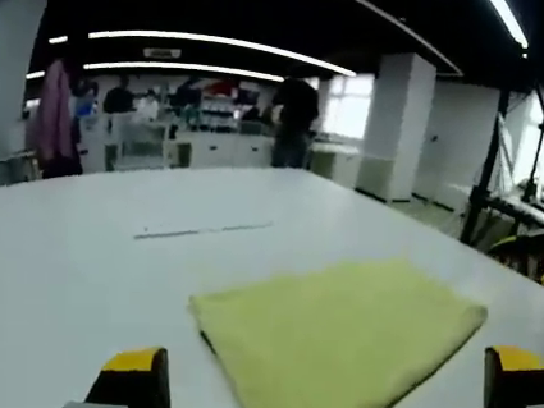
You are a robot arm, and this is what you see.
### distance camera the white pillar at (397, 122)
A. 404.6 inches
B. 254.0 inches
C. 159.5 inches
C.

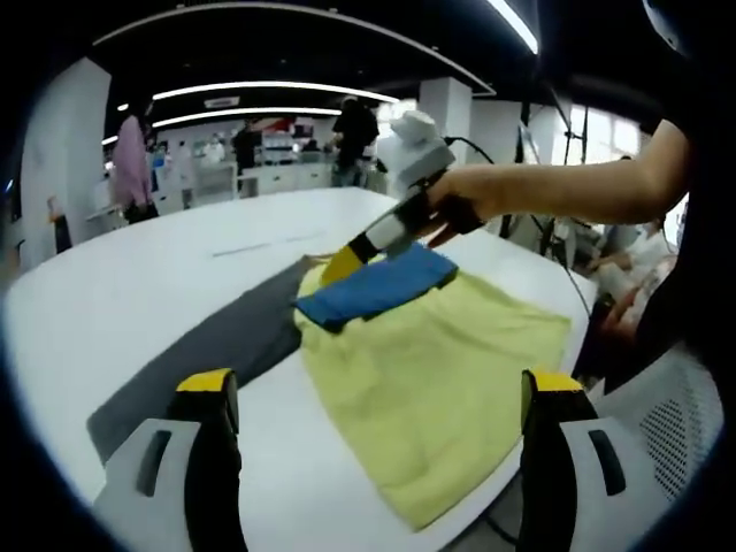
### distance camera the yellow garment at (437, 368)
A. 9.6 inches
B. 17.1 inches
A.

